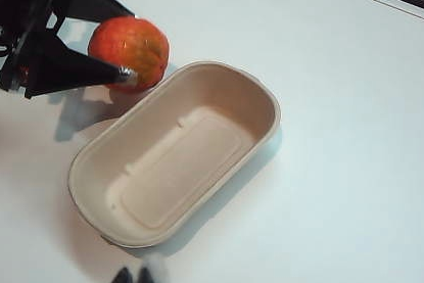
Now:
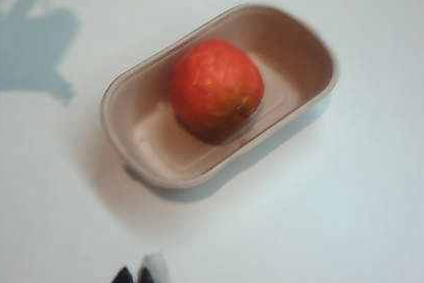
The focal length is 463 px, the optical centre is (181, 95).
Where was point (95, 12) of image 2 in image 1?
hidden
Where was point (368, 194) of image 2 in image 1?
[329, 219]
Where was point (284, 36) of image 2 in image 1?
[229, 86]
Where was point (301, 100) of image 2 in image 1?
[254, 142]
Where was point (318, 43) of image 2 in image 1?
[258, 87]
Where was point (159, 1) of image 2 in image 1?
hidden
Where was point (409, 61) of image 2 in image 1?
[347, 89]
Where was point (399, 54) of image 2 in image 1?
[337, 84]
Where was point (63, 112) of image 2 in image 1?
[37, 193]
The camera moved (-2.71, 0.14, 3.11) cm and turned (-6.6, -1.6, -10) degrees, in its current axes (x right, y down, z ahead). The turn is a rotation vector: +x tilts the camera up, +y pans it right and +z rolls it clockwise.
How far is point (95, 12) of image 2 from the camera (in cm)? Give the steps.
Match in image 1: hidden, so can't triangulate
Depth ≈ 48.2 cm
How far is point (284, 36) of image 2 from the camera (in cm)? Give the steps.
Match in image 1: (229, 86)
Lens distortion: small
With the camera's turn undone = (229, 86) rotated by (6.6, 1.6, 10) degrees = (248, 42)
Parallax in x = 248 − 284 = -36 px
Pixels from centre = 248 − 181 = 67 px
Depth = (focal length × move right − pixels from centre × move ahead) / parallax = (463 × (-2.71) − 67 × 3.11) / (-36) = (-1254.73 − 208.37) / (-36) = -1463.1 / (-36) = 40.6 cm
